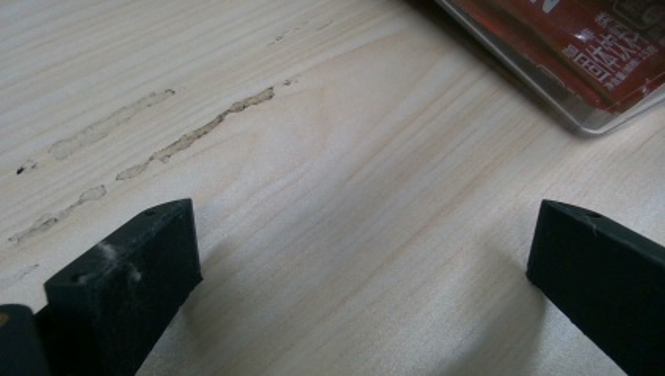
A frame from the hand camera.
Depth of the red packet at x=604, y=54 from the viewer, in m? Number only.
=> 0.098
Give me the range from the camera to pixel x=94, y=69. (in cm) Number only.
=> 13.2
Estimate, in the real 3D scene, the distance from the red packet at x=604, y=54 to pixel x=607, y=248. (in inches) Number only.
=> 2.6
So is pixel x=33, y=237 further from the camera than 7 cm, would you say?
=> Yes
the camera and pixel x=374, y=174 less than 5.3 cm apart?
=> No
